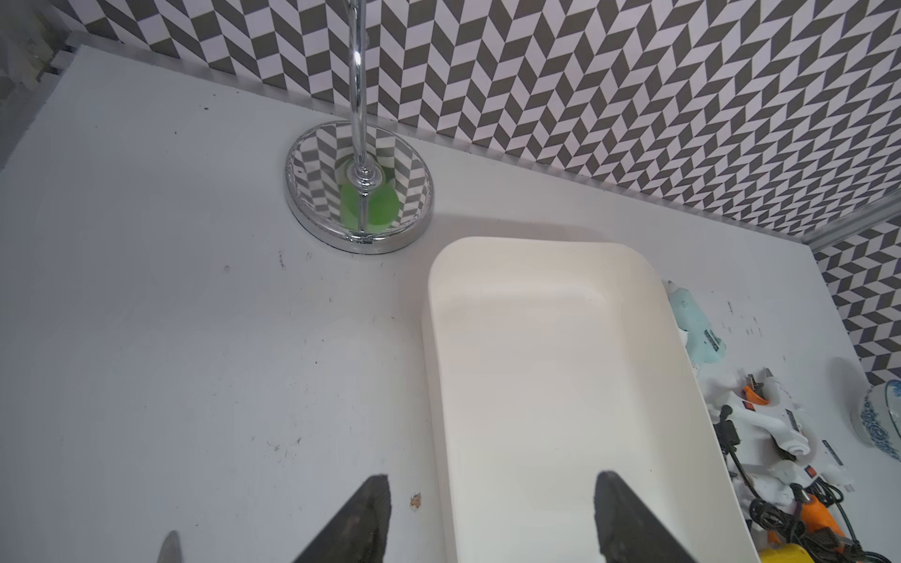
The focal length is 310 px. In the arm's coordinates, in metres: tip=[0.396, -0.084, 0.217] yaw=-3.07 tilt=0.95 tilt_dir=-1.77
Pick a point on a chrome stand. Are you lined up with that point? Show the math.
Chrome stand: pixel (317, 167)
Going straight down, the gripper lands at: (381, 455)
Offset right in the picture ~ -0.094 m
Offset up in the picture ~ 0.255 m
Picture right, in the arm's axes = (cos(yaw), sin(yaw)) = (cos(-3.07), sin(-3.07)) = (-0.997, -0.072)
Picture up, in the arm's axes = (-sin(yaw), cos(yaw)) = (0.072, -0.997)
Move = offset right * picture right + offset up * picture up = -0.094 * (-0.997, -0.072) + 0.255 * (0.072, -0.997) = (0.112, -0.247) m
Target = tip + move = (0.396, -0.084) + (0.112, -0.247) = (0.508, -0.331) m
Length of the move = sqrt(0.112**2 + (-0.247)**2) = 0.271 m
Lined up (within 0.02 m)? 0.271 >= 0.02, so no
